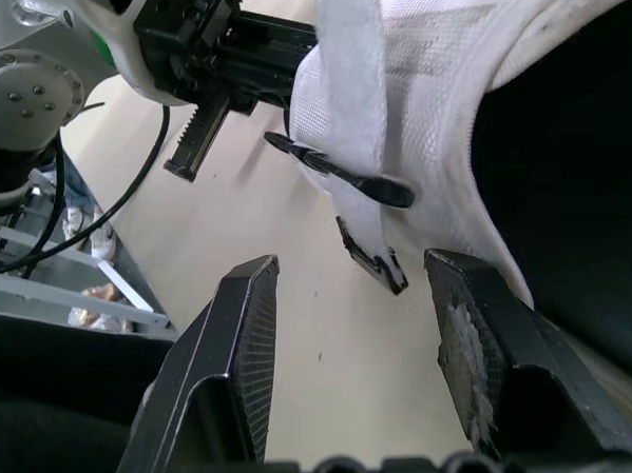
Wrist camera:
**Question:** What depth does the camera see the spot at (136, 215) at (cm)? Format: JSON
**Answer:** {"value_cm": 28.9}

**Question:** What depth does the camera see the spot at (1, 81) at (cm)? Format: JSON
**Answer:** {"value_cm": 19.0}

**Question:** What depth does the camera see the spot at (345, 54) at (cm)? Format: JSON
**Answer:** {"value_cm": 8.5}

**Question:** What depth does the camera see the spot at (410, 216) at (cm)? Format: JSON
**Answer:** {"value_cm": 9.6}

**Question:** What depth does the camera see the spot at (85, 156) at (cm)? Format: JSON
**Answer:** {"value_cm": 39.3}

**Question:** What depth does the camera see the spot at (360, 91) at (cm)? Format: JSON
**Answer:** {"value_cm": 8.7}

